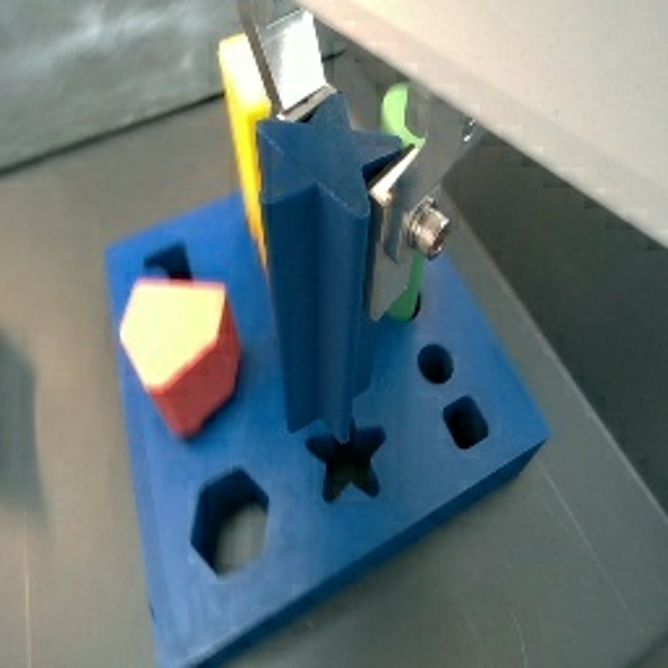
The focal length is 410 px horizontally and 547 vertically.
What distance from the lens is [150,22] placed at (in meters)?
0.44

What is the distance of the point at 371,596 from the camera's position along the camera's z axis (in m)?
0.25

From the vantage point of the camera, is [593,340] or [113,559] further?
[593,340]

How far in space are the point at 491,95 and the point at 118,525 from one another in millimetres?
289

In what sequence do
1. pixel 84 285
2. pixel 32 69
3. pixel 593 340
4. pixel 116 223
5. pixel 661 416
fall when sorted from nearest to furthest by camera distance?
1. pixel 661 416
2. pixel 593 340
3. pixel 84 285
4. pixel 116 223
5. pixel 32 69

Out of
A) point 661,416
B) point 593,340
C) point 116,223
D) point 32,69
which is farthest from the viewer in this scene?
point 32,69

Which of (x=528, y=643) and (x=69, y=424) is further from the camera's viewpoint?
(x=69, y=424)

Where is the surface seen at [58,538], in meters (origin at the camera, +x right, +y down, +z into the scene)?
(-0.176, 0.101, 0.266)

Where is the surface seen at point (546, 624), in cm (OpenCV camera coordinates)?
(13.0, 12.9, 23.8)

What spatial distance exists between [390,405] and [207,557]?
0.13 m

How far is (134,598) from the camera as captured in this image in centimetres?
24.9

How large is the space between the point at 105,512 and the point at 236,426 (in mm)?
111

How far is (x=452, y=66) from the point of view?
72 mm

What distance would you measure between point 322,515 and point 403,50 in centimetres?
18.3

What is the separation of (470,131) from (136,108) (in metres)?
0.45

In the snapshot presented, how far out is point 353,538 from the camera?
0.21 metres

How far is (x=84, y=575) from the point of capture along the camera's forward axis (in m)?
0.26

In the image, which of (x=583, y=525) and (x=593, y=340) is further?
(x=593, y=340)

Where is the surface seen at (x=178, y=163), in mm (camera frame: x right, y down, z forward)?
(-155, -135, 425)

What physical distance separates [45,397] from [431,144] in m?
0.33

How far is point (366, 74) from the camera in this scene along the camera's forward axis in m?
0.48

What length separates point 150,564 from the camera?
210 millimetres

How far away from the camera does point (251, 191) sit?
261mm
